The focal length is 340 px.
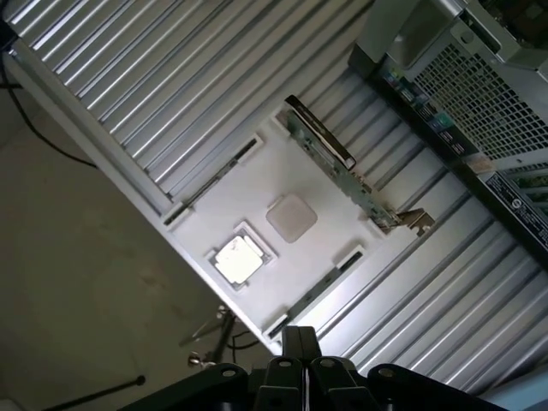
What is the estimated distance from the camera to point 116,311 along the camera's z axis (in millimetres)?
1209

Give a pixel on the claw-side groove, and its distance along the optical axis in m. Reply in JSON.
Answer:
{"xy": [315, 294], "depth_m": 0.364}

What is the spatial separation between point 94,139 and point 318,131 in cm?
26.8

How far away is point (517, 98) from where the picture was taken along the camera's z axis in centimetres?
24.3

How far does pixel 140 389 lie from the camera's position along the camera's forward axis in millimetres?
1209

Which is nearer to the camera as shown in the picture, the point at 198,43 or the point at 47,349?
the point at 198,43

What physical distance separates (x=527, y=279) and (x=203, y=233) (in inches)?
14.71

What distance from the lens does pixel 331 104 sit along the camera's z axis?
15.27 inches

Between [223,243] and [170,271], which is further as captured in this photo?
[170,271]

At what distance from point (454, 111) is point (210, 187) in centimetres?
25.5

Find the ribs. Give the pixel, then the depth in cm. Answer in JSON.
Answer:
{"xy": [446, 291], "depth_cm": 38.4}

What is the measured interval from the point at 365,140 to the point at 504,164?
13.9cm

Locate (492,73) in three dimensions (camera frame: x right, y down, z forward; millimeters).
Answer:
(160, -99, 243)

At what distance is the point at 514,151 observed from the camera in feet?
0.940

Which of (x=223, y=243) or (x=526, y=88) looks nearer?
(x=526, y=88)

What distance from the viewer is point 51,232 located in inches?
47.89

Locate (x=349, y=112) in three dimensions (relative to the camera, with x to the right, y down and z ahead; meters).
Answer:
(0.088, -0.112, 0.387)

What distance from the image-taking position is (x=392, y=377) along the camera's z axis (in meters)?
0.098

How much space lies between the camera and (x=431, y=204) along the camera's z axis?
0.385 meters
